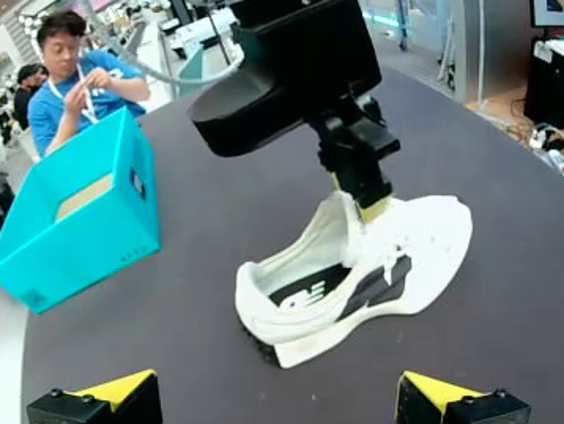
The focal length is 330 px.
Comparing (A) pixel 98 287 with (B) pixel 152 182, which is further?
(B) pixel 152 182

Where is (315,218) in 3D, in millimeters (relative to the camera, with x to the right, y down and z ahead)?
(33, 6, 325)

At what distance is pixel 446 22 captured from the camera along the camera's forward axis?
2116mm

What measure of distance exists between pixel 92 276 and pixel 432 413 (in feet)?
1.83

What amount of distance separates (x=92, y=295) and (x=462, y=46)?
217.3 cm

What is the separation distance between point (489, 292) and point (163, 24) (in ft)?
19.44

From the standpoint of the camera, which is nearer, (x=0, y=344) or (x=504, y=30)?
(x=0, y=344)

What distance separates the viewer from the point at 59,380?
14.85 inches

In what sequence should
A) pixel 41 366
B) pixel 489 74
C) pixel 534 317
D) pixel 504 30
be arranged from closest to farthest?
pixel 534 317
pixel 41 366
pixel 504 30
pixel 489 74

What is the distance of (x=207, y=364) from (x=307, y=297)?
0.479 feet

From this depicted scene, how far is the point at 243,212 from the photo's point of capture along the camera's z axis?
0.53 metres

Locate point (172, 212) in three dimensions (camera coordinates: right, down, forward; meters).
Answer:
(-0.196, -0.003, 0.577)

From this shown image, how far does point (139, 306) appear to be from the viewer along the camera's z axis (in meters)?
0.44

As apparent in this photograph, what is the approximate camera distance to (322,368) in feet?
1.06

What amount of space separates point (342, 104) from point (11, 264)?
1.773ft

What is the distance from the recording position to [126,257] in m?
0.50

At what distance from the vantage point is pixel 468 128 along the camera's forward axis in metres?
0.54

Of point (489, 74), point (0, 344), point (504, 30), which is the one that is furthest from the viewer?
point (489, 74)

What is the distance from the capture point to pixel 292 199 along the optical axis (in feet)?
1.70

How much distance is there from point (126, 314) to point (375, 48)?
3.31 m

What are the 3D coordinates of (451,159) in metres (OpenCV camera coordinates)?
(0.275, -0.091, 0.493)

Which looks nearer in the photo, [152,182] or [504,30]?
[152,182]

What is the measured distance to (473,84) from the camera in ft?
5.90
